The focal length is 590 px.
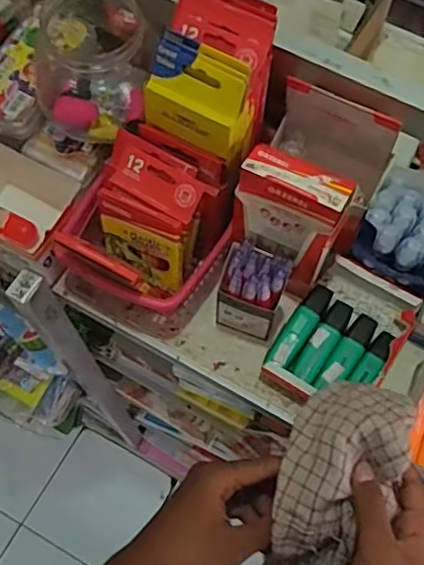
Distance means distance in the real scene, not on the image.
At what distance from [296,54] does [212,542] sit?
41.9 centimetres

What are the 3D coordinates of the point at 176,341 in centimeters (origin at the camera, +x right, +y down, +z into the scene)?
(-3.8, 6.3, 62.1)

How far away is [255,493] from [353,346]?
0.19 m

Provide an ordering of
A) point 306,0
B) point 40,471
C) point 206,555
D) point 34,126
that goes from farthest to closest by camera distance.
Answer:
1. point 40,471
2. point 306,0
3. point 34,126
4. point 206,555

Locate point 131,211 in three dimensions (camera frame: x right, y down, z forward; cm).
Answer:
(-7.5, -6.4, 55.7)

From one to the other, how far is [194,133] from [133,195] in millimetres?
86

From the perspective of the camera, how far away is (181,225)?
54.7 cm

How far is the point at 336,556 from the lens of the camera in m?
0.42

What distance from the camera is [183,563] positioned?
1.312 ft

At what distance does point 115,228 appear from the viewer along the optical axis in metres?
0.59

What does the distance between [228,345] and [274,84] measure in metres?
0.26

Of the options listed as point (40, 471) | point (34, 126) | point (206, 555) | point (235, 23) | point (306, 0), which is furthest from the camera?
point (40, 471)

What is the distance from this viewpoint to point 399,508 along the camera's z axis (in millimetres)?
430

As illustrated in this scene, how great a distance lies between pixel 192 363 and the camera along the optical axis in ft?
2.01

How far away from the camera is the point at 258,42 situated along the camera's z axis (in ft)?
1.74

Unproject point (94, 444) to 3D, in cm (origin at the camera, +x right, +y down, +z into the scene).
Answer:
(-31.1, 43.0, 151.8)

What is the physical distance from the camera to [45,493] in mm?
1467

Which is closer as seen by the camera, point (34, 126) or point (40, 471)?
point (34, 126)

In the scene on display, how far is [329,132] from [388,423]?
369mm

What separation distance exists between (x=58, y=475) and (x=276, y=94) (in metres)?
1.22

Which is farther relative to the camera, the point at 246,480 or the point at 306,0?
the point at 306,0

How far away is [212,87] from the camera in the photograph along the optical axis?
0.51m
